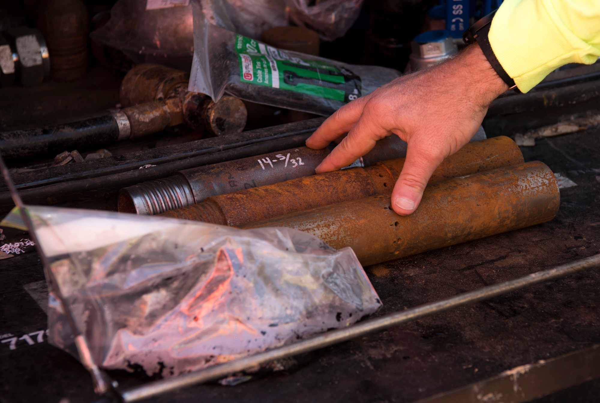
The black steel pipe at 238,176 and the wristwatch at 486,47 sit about 22.6 centimetres from each other.
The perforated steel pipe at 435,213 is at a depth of 59.2 centimetres.
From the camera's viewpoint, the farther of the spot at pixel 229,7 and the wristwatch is the spot at pixel 229,7.
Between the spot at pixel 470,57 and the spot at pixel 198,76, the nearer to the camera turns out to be the spot at pixel 470,57.
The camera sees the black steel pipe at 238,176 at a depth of 62.7 centimetres.
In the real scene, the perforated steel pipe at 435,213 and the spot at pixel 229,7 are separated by 47.5 centimetres, point to point.
